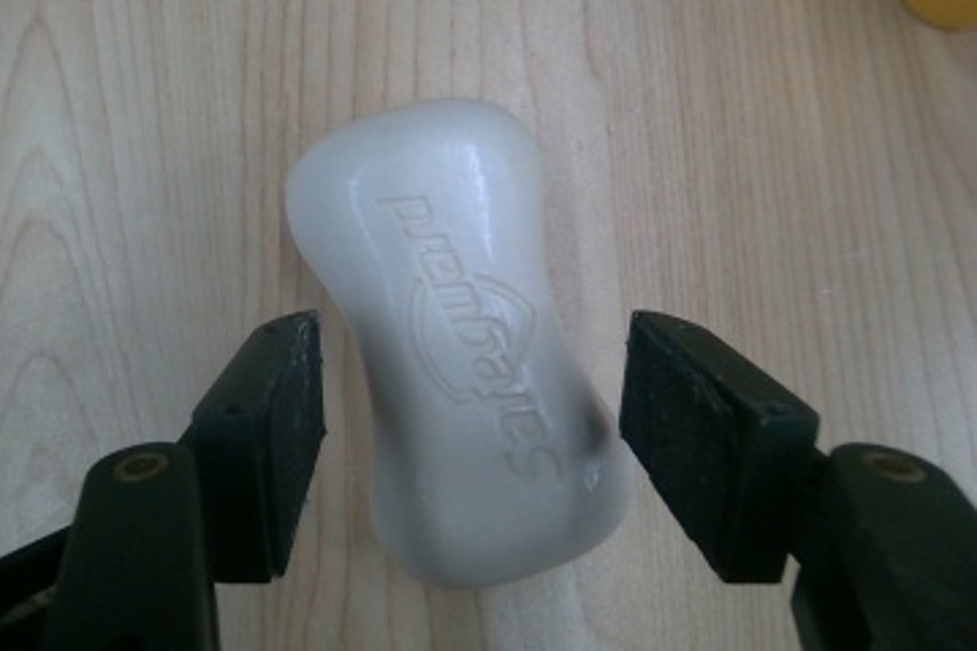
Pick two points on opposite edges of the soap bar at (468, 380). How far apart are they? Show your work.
Physical size ≈ 8.8 cm
Opposite edges: (390, 112), (526, 575)
Apparent size = √((526 - 390)² + (575 - 112)²) = 483 px
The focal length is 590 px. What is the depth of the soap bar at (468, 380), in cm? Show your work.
Distance = focal length · physical size / apparent size = 590 · 8.8 / 483 = 10.7 cm
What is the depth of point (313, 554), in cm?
12.9
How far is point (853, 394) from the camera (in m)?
0.14
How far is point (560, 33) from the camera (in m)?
0.14
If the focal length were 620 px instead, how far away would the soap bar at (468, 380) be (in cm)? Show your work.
Distance = focal length · physical size / apparent size = 620 · 8.8 / 483 = 11.3 cm
